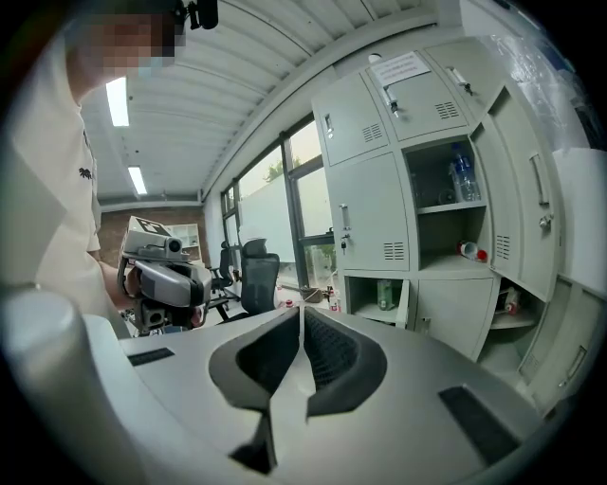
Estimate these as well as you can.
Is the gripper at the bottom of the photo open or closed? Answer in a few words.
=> Closed or nearly closed
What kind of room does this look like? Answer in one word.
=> Office
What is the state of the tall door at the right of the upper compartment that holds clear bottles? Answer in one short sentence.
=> The door is swung open.
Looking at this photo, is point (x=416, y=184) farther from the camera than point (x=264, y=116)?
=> no
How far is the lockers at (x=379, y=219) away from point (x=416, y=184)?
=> A string stretched from the lockers at (x=379, y=219) to point (x=416, y=184) would measure 1.2 ft.
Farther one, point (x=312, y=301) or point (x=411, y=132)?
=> Checking point (x=312, y=301) against point (x=411, y=132), the farther from the camera turns out to be point (x=312, y=301).
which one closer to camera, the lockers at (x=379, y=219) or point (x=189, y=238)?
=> Measured from the camera, the closer of the lockers at (x=379, y=219) and point (x=189, y=238) is the lockers at (x=379, y=219).
